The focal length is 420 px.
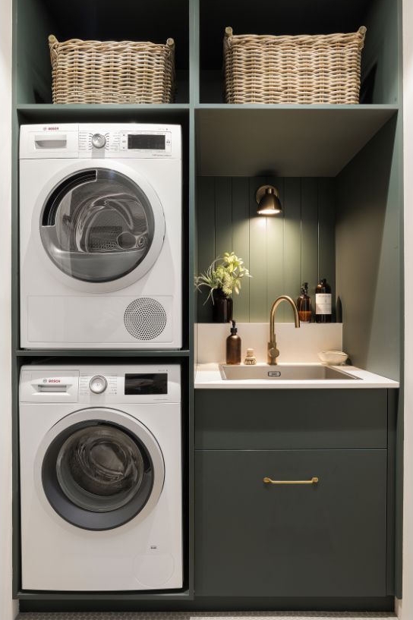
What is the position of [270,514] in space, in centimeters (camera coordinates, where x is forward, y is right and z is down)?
(168, 26, 82)

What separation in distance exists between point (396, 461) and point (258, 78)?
1624mm

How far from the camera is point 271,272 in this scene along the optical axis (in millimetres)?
2440

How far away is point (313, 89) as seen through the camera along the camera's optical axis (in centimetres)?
171

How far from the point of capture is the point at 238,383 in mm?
1658

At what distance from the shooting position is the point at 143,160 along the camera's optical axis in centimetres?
166

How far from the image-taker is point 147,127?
166 cm

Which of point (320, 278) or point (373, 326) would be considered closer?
point (373, 326)

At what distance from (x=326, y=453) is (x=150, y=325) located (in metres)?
0.87

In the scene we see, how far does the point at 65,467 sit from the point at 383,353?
1393 millimetres

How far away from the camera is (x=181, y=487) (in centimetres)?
167

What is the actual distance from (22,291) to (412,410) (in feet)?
5.18

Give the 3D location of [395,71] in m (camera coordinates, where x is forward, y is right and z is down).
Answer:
(1.68, 0.75, -0.94)

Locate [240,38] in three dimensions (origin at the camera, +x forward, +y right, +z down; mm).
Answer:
(1686, 134, -1074)

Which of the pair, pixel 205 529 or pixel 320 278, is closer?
pixel 205 529

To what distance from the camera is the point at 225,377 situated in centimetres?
186

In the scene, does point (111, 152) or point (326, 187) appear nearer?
point (111, 152)

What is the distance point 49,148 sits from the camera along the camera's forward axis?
1.67m

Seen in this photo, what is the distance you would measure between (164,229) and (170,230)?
25mm

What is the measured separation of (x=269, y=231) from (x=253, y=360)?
74 centimetres

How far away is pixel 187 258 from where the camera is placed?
1.90 m
